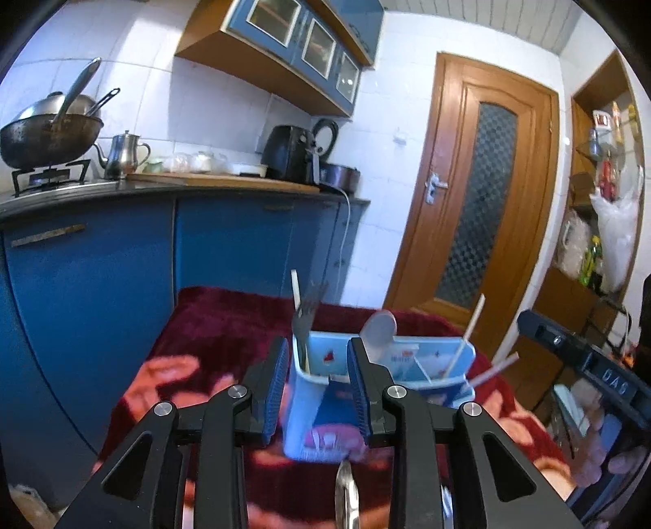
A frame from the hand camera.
distance camera point column 436, row 106
No need to be exact. Answer in a sentence.
Relative to the camera, point column 436, row 106 sits at a depth of 1112 mm.
distance camera point column 152, row 197
No need to be exact. Answer in a sentence.
Relative to the camera, point column 152, row 197 sits at a depth of 386 mm.
distance camera point column 392, row 243
No need to be exact. Answer in a sentence.
Relative to the camera, point column 392, row 243 sits at a depth of 1488 mm.
distance camera point column 314, row 244
No need to be exact. Answer in a sentence.
Relative to the camera, point column 314, row 244 sits at a depth of 1084 mm.
distance camera point column 255, row 345
No need to be exact. Answer in a sentence.
Relative to the camera, point column 255, row 345 sits at a depth of 342 mm.
